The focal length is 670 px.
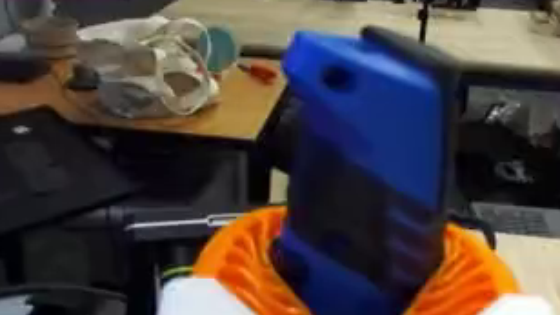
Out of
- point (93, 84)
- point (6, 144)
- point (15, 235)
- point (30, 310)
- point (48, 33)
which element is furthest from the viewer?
point (48, 33)

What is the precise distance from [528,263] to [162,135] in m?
0.825

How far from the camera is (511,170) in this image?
254.4cm

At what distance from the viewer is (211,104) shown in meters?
1.553

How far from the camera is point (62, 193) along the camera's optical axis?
89.9cm

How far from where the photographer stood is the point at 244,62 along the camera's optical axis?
72.89 inches

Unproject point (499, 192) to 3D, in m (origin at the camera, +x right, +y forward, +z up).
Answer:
(0.848, 2.501, -0.134)

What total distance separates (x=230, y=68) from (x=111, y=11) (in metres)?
1.066

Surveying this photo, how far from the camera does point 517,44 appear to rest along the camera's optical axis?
7.623 ft

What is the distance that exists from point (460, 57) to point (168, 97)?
3.637 feet

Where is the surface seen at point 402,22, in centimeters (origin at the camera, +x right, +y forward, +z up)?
(46.6, 249.7, 51.0)

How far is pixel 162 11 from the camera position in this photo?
98.59 inches

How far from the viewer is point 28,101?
155.8cm

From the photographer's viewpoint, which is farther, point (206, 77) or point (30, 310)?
point (206, 77)

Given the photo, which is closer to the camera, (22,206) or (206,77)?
(22,206)

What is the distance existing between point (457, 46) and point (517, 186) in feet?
2.098

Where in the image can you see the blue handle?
[366,223]

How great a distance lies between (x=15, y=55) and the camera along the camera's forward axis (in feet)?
5.868
